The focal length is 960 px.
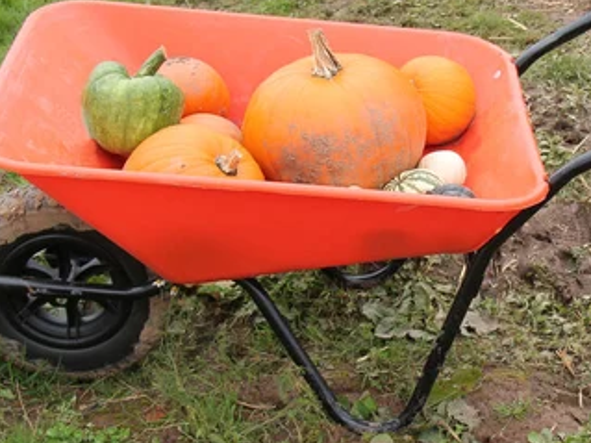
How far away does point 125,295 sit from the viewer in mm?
2420

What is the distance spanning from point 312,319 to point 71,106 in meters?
0.96

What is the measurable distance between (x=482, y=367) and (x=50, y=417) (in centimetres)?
122

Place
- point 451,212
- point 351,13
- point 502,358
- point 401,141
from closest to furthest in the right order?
1. point 451,212
2. point 401,141
3. point 502,358
4. point 351,13

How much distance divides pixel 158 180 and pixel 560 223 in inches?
69.6

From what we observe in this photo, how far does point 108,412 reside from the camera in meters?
2.68

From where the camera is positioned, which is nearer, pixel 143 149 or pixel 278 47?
pixel 143 149

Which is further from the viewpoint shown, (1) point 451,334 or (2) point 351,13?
(2) point 351,13

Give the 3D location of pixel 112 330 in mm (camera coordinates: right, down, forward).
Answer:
(-499, 299, 2646)

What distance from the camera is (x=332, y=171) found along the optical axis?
2.28 metres

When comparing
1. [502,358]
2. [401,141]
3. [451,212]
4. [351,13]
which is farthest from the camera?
[351,13]

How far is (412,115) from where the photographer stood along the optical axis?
92.9 inches

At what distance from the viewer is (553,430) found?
8.38 feet

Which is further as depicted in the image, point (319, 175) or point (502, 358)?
point (502, 358)

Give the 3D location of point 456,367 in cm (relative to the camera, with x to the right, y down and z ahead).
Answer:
(46, 42, 272)

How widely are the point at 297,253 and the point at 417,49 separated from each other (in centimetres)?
84

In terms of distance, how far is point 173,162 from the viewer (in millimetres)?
2176

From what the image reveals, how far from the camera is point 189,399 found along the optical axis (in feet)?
8.63

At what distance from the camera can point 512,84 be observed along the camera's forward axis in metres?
2.49

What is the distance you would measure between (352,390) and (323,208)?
2.88 ft

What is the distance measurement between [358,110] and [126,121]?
0.56 m

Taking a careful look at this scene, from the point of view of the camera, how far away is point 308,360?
2447mm

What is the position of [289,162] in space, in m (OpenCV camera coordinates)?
(-0.01, -0.14, 2.29)
